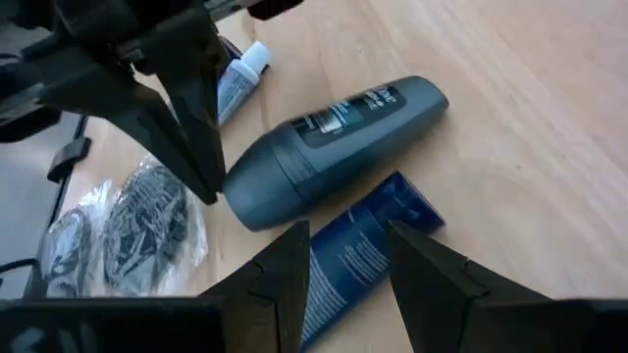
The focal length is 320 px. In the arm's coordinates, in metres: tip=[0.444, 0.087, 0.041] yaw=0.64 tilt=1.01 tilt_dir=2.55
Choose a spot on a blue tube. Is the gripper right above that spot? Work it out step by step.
Blue tube: at (358, 246)
Where the gripper would land: (365, 247)
Gap right in the picture: about -0.003 m
Gap up in the picture: about 0.001 m
Picture right, in the arm's axes = (cos(yaw), sin(yaw)) = (cos(0.64), sin(0.64)) = (0.802, 0.597)
Picture up, in the arm's axes = (-sin(yaw), cos(yaw)) = (-0.597, 0.802)
Move = gap right * picture right + gap up * picture up = -0.003 * (0.802, 0.597) + 0.001 * (-0.597, 0.802) = (-0.003, -0.001) m
New position = tip + move = (0.444, 0.087) + (-0.003, -0.001) = (0.441, 0.086) m
Length of the move = sqrt((-0.003)^2 + (-0.001)^2) = 0.003 m
Lined up (within 0.02 m)? 0.003 < 0.02, so yes
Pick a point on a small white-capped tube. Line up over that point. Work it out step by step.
Small white-capped tube: at (240, 78)
Where the gripper would land: (365, 247)
Gap right in the picture: about -0.081 m
Gap up in the picture: about 0.139 m
Picture right, in the arm's axes = (cos(yaw), sin(yaw)) = (cos(0.64), sin(0.64)) = (0.802, 0.597)
Picture up, in the arm's axes = (-sin(yaw), cos(yaw)) = (-0.597, 0.802)
Move = gap right * picture right + gap up * picture up = -0.081 * (0.802, 0.597) + 0.139 * (-0.597, 0.802) = (-0.148, 0.063) m
New position = tip + move = (0.444, 0.087) + (-0.148, 0.063) = (0.296, 0.150) m
Length of the move = sqrt((-0.148)^2 + 0.063^2) = 0.161 m
Lined up already (within 0.02 m)? 0.161 >= 0.02, so no
